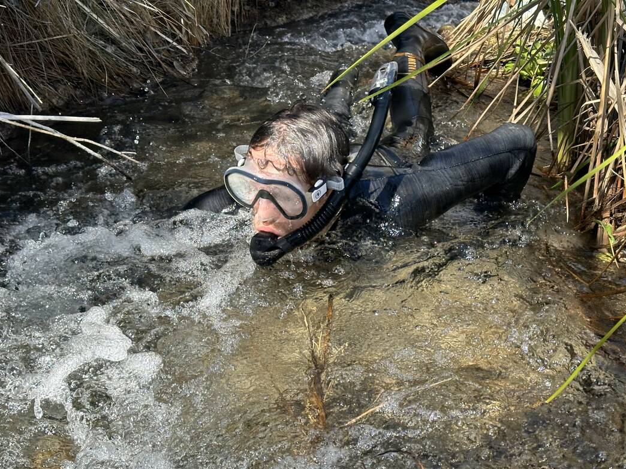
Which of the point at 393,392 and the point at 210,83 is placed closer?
the point at 393,392

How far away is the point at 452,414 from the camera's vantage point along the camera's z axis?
7.14ft

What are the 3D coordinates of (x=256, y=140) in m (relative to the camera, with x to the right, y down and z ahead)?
(-0.22, -0.37, 2.69)

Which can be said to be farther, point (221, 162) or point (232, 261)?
point (221, 162)

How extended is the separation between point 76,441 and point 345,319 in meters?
1.01

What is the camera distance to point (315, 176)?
2.67 meters

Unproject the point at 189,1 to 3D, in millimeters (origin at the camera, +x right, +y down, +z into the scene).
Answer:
(-763, -1447, 4307)

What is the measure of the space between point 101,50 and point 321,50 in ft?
5.21

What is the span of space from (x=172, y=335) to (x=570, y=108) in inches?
81.5

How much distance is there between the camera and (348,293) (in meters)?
2.74

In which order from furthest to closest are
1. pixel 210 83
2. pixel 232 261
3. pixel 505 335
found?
1. pixel 210 83
2. pixel 232 261
3. pixel 505 335

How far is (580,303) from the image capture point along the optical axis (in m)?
2.62

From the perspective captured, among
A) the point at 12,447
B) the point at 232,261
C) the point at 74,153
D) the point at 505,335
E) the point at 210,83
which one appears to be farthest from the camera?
the point at 210,83

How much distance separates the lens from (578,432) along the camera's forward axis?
2.11 m

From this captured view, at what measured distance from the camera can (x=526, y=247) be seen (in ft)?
9.77

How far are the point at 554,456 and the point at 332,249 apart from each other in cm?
129

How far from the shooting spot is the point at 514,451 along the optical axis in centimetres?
206

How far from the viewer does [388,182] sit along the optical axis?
292 centimetres

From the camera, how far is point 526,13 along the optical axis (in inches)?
185

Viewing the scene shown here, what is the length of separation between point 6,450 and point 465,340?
1530 millimetres

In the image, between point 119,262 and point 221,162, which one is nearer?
point 119,262

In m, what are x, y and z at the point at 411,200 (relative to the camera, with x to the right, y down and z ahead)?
(0.41, -0.14, 2.91)

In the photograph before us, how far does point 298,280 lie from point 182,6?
2244mm
